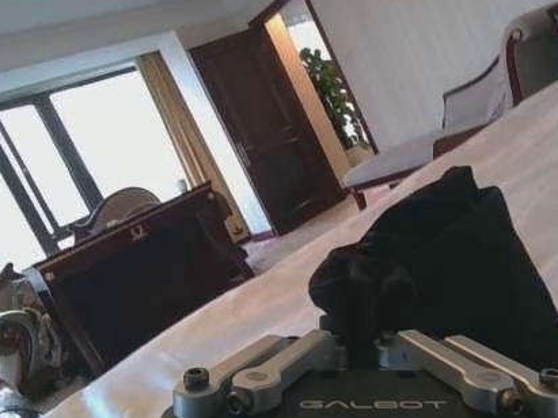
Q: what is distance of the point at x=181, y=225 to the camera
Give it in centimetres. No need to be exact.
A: 375 centimetres
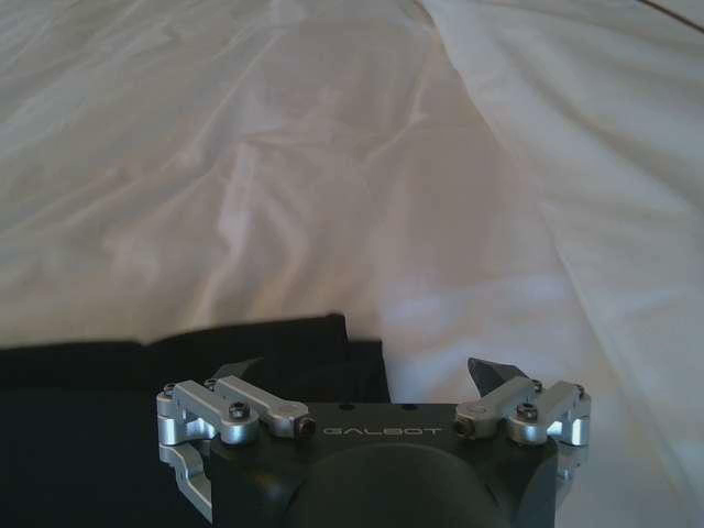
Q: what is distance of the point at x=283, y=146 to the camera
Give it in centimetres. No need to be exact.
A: 41 centimetres
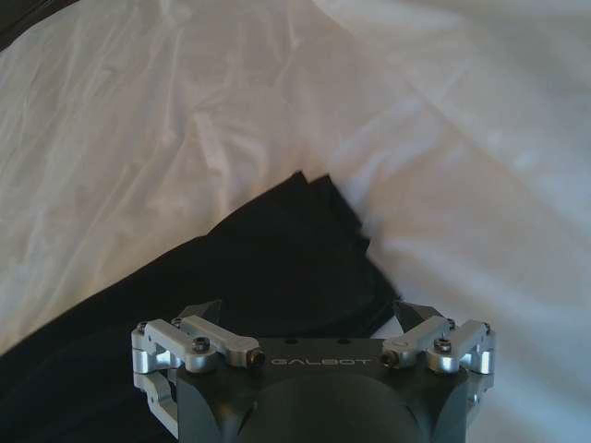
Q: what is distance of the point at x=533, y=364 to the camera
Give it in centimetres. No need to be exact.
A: 21 centimetres
